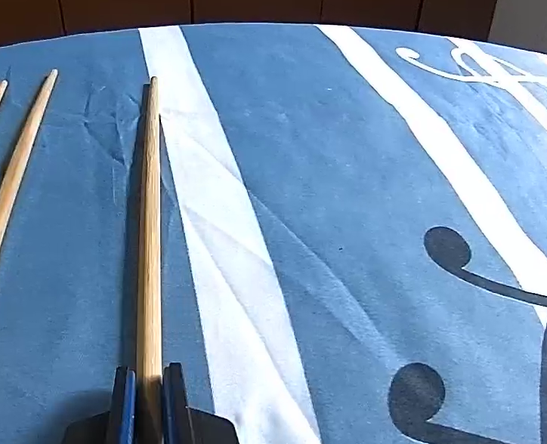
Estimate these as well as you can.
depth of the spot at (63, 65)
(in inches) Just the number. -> 9.9
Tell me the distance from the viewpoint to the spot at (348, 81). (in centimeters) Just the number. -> 27.2
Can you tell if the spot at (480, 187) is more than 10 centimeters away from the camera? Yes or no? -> Yes
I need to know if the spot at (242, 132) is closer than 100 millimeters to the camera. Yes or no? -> No
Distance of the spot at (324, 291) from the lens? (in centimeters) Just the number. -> 15.7
